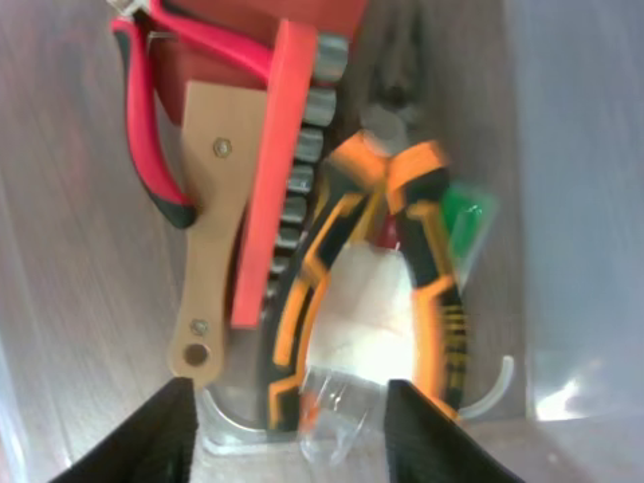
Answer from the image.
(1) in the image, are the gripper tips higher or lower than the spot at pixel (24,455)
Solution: higher
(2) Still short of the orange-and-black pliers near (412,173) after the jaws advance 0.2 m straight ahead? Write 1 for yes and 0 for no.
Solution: 0
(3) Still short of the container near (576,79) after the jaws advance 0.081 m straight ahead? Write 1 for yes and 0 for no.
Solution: 1
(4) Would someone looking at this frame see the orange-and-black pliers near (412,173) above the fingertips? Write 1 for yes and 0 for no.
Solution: 1
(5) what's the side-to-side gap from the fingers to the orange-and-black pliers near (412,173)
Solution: 1.8 in to the right
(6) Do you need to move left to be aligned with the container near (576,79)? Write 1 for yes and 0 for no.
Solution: 0
